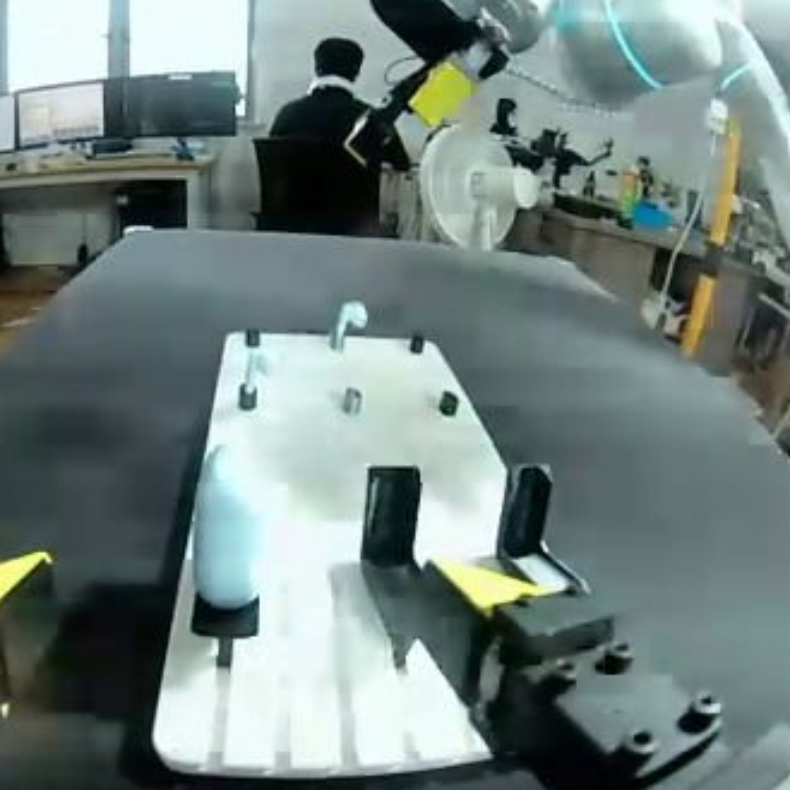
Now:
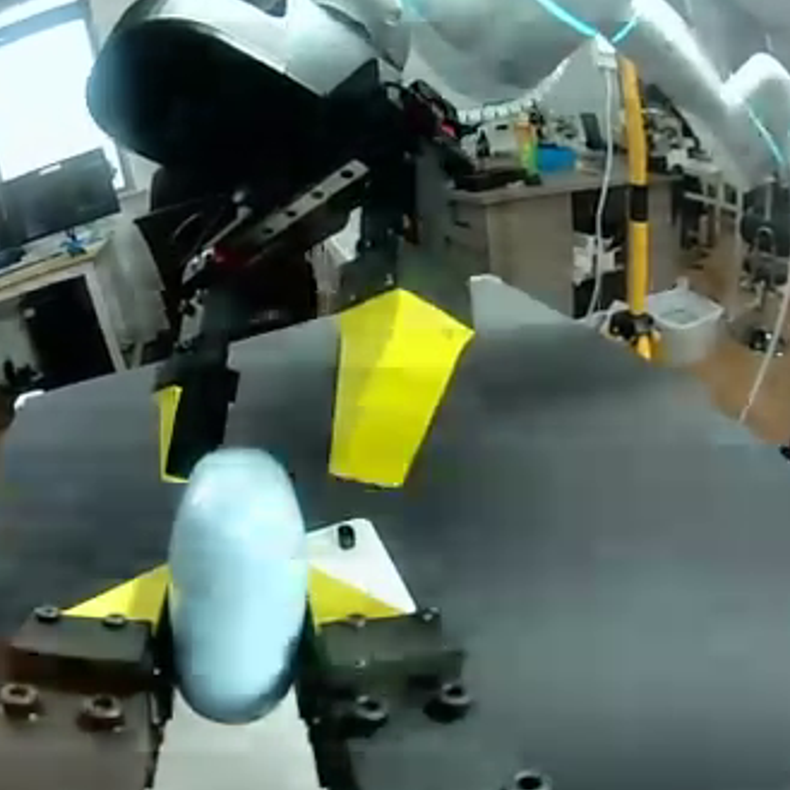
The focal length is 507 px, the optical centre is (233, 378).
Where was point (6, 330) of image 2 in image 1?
[91, 215]
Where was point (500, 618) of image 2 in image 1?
[533, 433]
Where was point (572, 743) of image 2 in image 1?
[587, 530]
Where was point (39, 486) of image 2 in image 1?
[145, 278]
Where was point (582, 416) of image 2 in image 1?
[617, 355]
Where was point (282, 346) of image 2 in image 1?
[377, 248]
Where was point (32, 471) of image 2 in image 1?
[138, 270]
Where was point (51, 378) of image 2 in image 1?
hidden
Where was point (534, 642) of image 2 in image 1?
[559, 455]
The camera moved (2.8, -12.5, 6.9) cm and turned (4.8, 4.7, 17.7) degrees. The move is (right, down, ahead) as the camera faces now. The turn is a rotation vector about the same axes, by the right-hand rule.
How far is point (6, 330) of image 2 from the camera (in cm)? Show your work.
Match in image 1: (91, 215)
Lens distortion: too large to triangulate
Estimated depth ~ 269.8 cm
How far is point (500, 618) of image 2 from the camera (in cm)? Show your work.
Match in image 1: (533, 433)
Lens distortion: too large to triangulate
Estimated depth ~ 21.9 cm
